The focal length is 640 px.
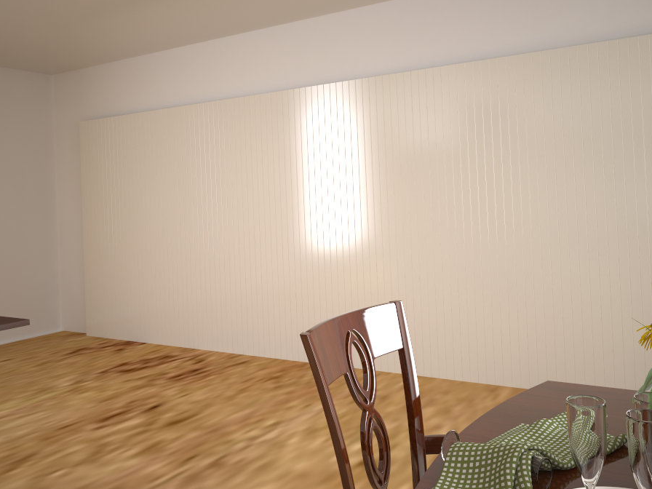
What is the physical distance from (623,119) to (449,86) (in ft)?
3.34

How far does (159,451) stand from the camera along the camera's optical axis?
3.12 meters

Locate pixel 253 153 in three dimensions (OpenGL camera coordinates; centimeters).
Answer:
(-54, 68, -476)

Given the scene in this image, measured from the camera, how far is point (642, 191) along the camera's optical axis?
3406mm

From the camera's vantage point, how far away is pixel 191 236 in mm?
5161

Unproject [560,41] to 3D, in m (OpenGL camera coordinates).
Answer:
(1.35, 1.16, -3.61)

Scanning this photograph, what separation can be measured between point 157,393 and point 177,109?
2.28 metres

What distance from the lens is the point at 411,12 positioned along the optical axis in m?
4.08

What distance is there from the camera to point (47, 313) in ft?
20.1

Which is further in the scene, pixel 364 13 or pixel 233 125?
pixel 233 125

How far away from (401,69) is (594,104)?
1.24 metres

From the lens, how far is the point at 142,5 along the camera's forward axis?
4.03 m

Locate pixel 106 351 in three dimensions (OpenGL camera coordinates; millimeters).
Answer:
(-1767, -852, -5276)

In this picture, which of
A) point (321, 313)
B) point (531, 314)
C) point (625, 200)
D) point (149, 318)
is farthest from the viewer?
point (149, 318)

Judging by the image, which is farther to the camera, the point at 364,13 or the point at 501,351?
the point at 364,13

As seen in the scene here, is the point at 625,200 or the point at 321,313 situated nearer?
the point at 625,200

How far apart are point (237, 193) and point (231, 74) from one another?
3.06 feet

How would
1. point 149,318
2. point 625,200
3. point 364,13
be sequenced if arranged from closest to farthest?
point 625,200, point 364,13, point 149,318

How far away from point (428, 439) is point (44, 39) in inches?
182

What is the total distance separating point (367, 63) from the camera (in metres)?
4.28

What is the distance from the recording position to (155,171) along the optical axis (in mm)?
5323

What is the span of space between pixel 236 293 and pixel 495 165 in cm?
221

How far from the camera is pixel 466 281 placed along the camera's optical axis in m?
3.97
